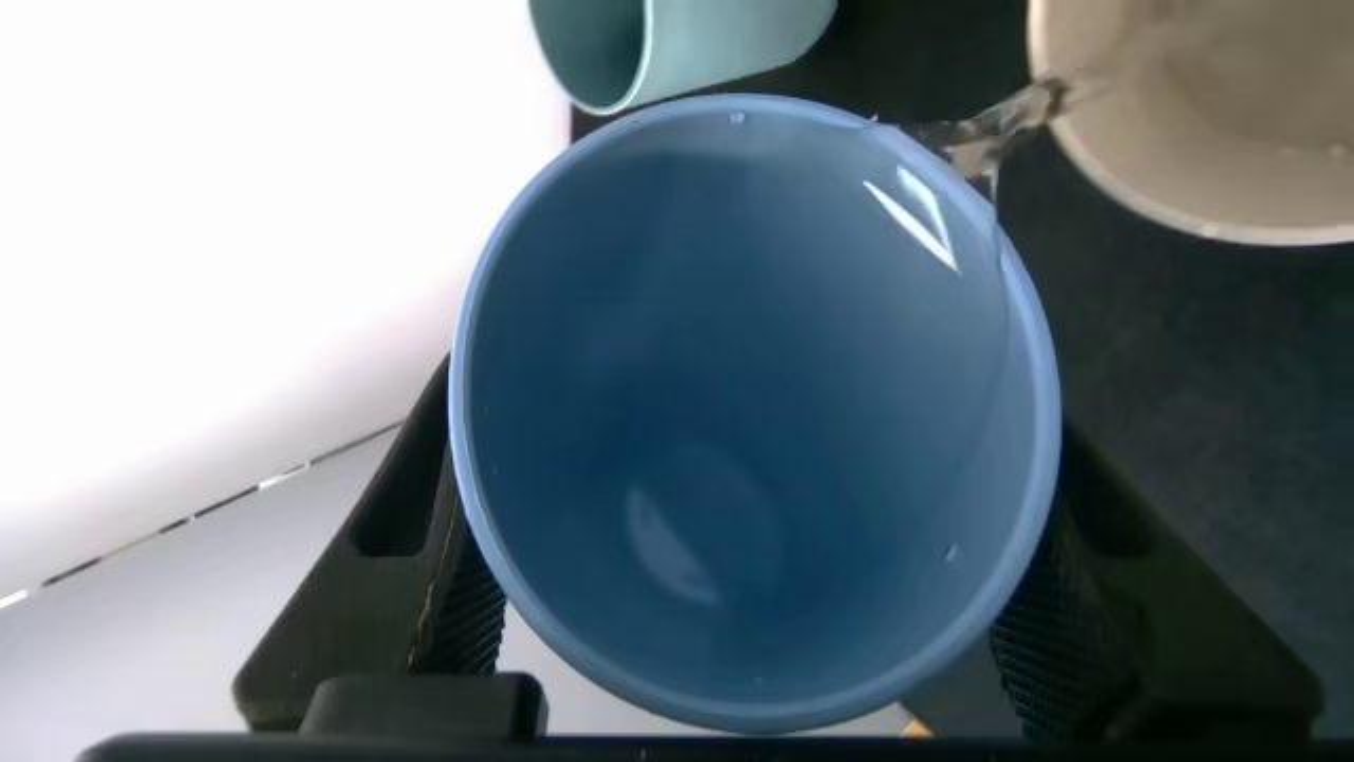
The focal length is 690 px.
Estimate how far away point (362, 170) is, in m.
0.39
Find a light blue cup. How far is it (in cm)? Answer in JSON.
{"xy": [754, 403], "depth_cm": 12.2}
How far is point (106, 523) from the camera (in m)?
0.44
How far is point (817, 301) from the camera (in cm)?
10.8
